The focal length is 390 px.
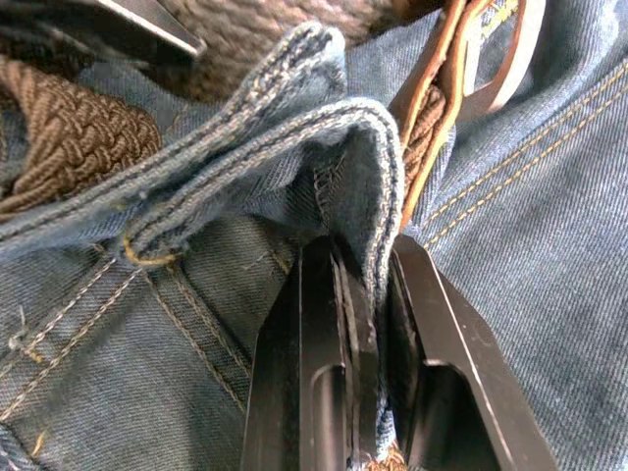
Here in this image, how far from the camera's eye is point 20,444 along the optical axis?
0.281 ft

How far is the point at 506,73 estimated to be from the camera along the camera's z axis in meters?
0.08

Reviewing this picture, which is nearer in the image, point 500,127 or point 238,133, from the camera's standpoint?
point 238,133

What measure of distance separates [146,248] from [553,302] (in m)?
0.10

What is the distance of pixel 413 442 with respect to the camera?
6.5cm

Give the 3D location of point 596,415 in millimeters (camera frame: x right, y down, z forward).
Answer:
(58, 38, 78)

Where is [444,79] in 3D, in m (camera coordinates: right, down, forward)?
(0.025, -0.029, 0.073)

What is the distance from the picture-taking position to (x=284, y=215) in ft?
0.31

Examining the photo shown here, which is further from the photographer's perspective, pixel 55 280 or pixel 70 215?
pixel 55 280

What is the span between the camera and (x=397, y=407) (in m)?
0.07

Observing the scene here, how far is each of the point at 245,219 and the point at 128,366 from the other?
0.151ft

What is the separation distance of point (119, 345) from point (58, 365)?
0.01 m

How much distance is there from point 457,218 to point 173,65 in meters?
0.08

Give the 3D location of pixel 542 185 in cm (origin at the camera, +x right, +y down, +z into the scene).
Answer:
(6.4, -1.3, 10.6)

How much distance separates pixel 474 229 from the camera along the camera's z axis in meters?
0.10

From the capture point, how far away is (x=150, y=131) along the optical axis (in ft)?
0.27

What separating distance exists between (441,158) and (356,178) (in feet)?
0.08

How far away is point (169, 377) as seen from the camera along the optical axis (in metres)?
0.09

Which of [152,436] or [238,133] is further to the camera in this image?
[152,436]

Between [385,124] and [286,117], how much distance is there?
17mm

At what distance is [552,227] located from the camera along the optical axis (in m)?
0.10
